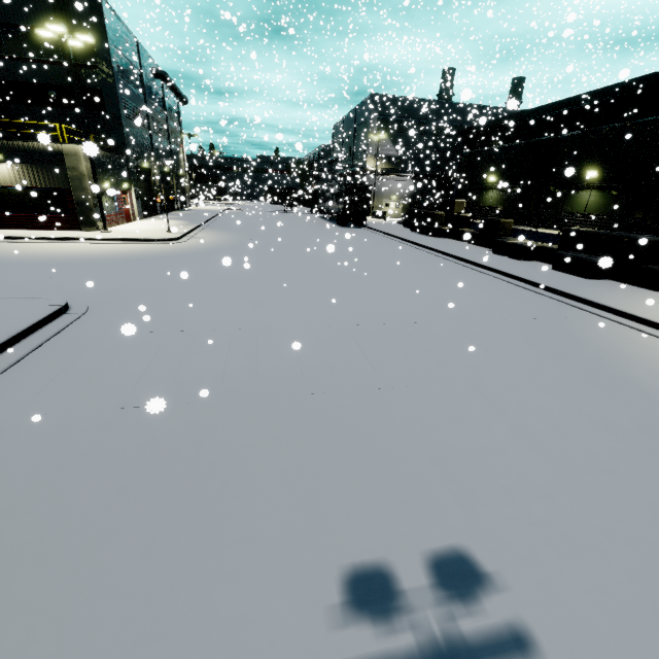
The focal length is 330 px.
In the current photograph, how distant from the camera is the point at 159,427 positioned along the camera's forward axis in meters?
4.60

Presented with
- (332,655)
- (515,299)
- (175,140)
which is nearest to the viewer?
(332,655)

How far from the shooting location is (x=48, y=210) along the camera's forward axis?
20.6 m

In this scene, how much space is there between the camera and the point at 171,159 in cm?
4059

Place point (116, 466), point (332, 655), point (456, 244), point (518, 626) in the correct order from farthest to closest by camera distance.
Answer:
point (456, 244), point (116, 466), point (518, 626), point (332, 655)

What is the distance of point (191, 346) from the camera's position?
6.98 m

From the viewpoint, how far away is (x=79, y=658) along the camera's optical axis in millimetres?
2332

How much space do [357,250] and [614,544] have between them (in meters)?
18.0

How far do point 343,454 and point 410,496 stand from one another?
0.94m

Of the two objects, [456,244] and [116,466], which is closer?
[116,466]

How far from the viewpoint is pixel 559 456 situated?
173 inches

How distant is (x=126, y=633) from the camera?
247 cm

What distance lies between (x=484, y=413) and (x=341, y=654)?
12.5 ft

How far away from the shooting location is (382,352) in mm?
7109

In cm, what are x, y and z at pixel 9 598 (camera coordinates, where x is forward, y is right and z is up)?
(264, -256, -215)

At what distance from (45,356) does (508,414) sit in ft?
27.5

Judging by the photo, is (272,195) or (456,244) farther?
(272,195)

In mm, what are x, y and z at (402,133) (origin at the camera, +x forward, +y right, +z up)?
(44906, 9893, 26733)

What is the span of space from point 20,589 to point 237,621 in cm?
183

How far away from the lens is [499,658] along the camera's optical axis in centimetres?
243

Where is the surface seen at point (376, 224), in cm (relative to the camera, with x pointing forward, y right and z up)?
(3431, 488, 1088)

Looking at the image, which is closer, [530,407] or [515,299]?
[530,407]

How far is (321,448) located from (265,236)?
22.1 meters
